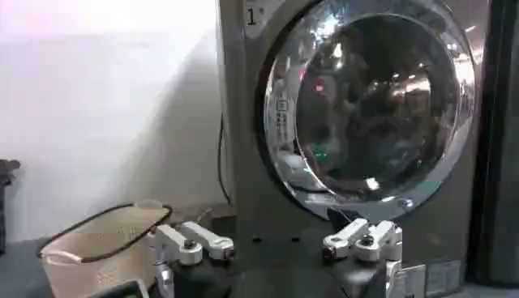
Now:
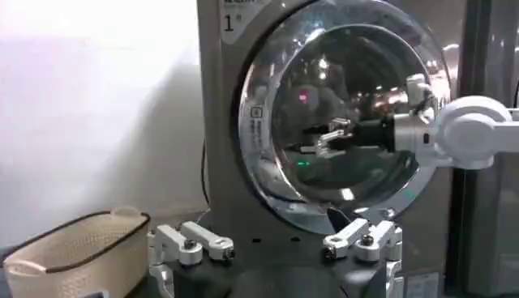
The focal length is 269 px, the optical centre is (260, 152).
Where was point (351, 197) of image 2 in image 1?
[376, 186]
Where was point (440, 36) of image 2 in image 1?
[464, 18]
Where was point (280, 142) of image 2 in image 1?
[303, 134]
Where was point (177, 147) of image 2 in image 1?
[194, 140]
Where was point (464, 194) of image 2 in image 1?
[487, 182]
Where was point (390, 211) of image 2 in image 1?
[409, 201]
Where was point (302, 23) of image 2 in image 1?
[327, 14]
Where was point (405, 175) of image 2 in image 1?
[427, 163]
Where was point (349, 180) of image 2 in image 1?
[370, 171]
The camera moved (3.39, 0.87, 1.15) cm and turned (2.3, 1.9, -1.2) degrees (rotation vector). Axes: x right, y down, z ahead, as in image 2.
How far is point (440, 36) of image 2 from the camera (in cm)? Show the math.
Same point in image 1: (464, 18)
Lens distortion: small
Without the rotation = (464, 18) rotated by (-2.3, -1.9, 1.2) degrees = (449, 38)
Disparity in x = 449 - 440 = 9 px, too small to triangulate
Depth by eye ≈ 67.5 cm
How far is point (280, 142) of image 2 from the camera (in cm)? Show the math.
Same point in image 1: (303, 134)
Lens distortion: small
Without the rotation = (303, 134) rotated by (-2.3, -1.9, 1.2) degrees = (294, 146)
Disparity in x = 294 - 280 = 14 px
Pixels from centre = 294 - 260 = 34 px
Depth = (focal length × move right - pixels from centre × move ahead) / disparity = (269 × 3.39 - 34 × 1.15) / 14 = (911.91 - 39.1) / 14 = 872.81 / 14 = 62.3 cm
